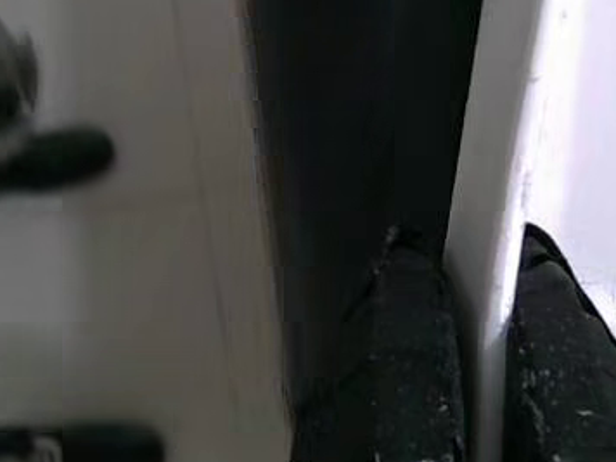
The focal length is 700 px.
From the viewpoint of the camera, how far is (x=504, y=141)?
0.076 meters

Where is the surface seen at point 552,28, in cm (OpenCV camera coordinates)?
(2.6, -2.2, 7.2)

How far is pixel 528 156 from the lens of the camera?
7.5cm

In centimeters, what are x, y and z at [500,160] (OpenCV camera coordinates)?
(2.2, -0.8, 7.7)

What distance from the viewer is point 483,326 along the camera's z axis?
0.070 m

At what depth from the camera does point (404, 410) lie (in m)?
0.062

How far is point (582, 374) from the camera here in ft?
0.213

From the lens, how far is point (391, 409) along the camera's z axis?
2.44 inches

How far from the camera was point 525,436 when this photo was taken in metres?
0.063

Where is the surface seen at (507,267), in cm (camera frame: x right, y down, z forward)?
(2.1, 0.4, 7.3)

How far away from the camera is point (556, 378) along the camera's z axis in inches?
2.53

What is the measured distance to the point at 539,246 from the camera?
0.081 m
